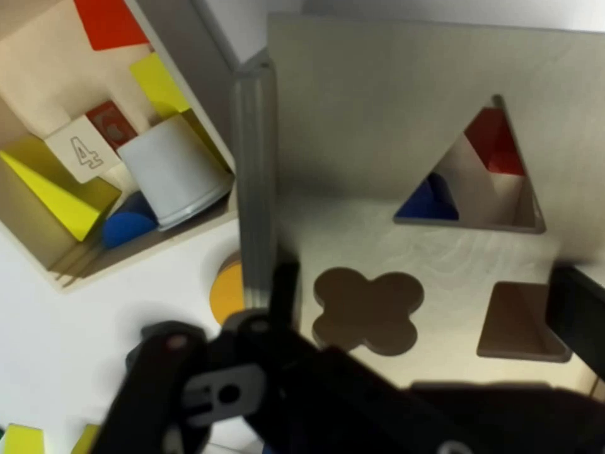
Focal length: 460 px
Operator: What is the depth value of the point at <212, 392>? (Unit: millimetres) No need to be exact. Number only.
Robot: 114
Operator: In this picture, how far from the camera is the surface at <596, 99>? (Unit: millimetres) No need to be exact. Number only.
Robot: 120
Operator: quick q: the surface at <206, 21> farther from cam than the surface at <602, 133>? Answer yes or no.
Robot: Yes.
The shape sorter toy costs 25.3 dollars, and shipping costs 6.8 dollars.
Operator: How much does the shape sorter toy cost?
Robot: The shape sorter toy costs 25.3 dollars.
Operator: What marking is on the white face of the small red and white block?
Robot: The number 4
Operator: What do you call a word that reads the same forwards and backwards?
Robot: A palindrome
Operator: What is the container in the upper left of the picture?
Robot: An open box
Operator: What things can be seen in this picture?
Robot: A panel with shaped cutouts, an open box of colourful blocks with a white cup-like object, an orange rounded object, a few yellow pieces and dark gripper parts are in view.
